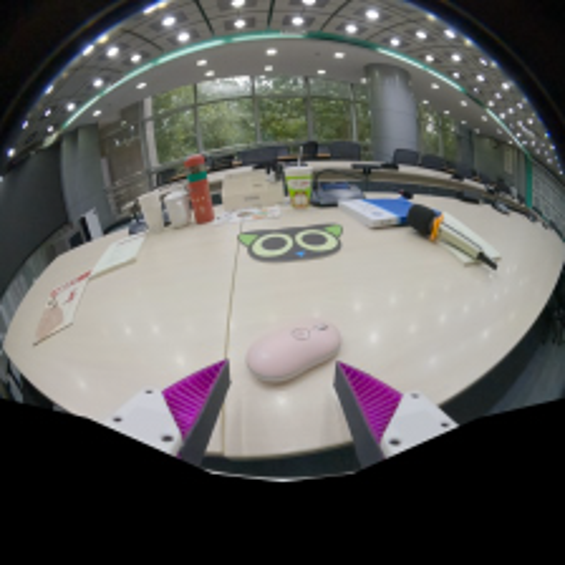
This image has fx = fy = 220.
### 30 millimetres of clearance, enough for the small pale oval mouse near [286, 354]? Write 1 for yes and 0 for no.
0

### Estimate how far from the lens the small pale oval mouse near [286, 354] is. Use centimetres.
Around 21.0 centimetres.

